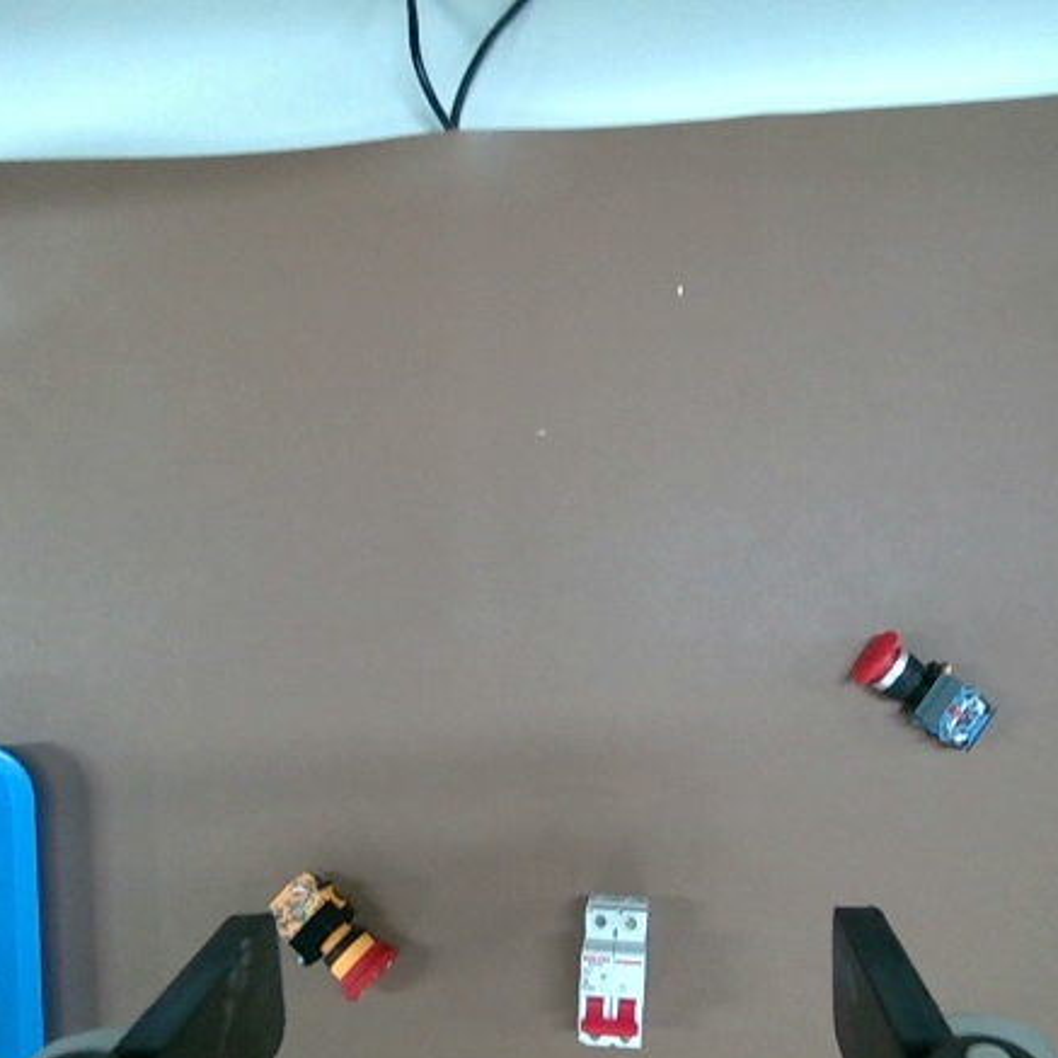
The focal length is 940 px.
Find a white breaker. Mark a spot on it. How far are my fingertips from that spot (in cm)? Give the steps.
Where the fingertips would meet: at (556, 926), depth ~ 16.4 cm
White breaker: at (608, 1018), depth ~ 50.7 cm
Ahead = object depth - fingertip depth = 50.7 - 16.4 = 34.3 cm
Right of the fingertips ~ 0.6 cm
Down from the fingertips ~ 17.6 cm
Straight-line distance = sqrt(ahead**2 + right**2 + down**2) = sqrt(34.3**2 + 0.6**2 + 17.6**2) = 38.6 cm
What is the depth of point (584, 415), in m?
0.60
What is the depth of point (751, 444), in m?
0.59
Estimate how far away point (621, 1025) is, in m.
0.51
